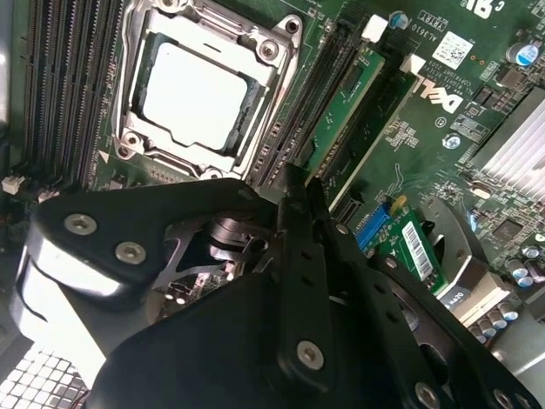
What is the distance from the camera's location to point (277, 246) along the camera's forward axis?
0.100 metres

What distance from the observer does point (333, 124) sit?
154mm

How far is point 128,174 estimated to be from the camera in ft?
0.644

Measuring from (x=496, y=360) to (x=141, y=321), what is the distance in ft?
0.305

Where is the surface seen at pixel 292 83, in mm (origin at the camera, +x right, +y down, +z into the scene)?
(10, -56, 160)

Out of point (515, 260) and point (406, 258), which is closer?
point (406, 258)

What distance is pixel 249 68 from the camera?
15.4 cm

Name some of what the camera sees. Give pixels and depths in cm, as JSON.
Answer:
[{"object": "shiny steel cylinder", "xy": [229, 231], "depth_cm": 11.3}]

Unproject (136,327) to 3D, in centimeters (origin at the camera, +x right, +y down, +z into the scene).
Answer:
(-2.9, 2.6, 7.2)

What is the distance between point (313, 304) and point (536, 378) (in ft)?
0.675

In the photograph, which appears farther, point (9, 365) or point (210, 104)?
point (9, 365)

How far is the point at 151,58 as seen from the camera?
15.6 centimetres

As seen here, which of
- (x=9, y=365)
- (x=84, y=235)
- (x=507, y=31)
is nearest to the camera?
(x=84, y=235)

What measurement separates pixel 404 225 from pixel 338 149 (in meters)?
0.049

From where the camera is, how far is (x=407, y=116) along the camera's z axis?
0.540 ft

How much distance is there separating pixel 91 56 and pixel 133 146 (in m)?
0.046

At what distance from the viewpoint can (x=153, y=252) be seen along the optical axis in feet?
0.253

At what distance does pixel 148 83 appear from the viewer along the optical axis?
0.162 meters
